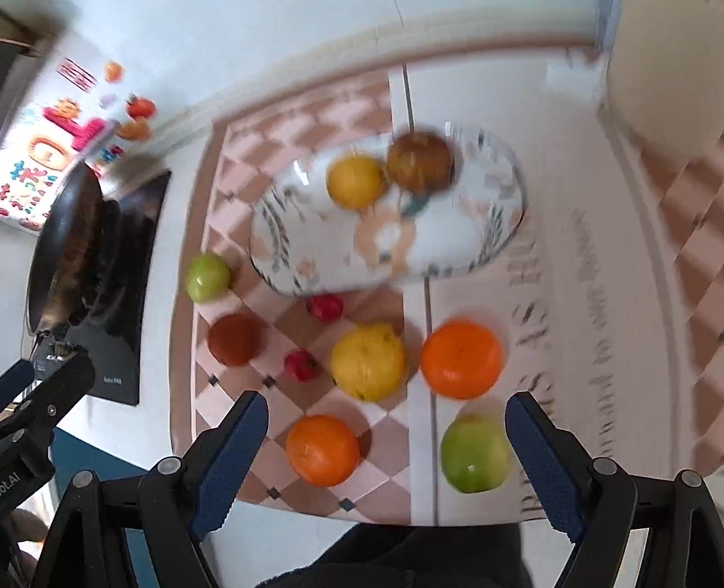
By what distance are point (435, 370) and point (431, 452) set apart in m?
0.08

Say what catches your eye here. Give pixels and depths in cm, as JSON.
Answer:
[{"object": "round orange fruit", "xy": [322, 448], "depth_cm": 25.4}, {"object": "oval floral ceramic plate", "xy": [475, 254], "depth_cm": 27.4}]

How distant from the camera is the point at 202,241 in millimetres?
428

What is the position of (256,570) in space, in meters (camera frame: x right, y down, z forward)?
(-0.482, 1.178, 1.055)

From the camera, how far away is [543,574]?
27.74 inches

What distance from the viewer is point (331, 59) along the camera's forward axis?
40.3 cm

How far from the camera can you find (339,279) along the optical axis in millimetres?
318

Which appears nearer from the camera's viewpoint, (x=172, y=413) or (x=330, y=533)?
(x=172, y=413)

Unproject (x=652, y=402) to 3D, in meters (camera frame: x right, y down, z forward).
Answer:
(0.247, 0.092, 0.201)

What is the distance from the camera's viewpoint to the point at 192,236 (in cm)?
43.9

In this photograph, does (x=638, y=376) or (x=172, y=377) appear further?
(x=172, y=377)

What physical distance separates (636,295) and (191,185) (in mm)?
595

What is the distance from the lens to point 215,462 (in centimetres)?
7.6

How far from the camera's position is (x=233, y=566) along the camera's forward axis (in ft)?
3.59

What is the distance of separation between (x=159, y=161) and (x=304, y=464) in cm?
61.4

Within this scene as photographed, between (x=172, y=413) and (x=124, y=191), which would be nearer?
(x=172, y=413)

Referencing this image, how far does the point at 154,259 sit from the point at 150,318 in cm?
9.6

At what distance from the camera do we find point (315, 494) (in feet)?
0.95
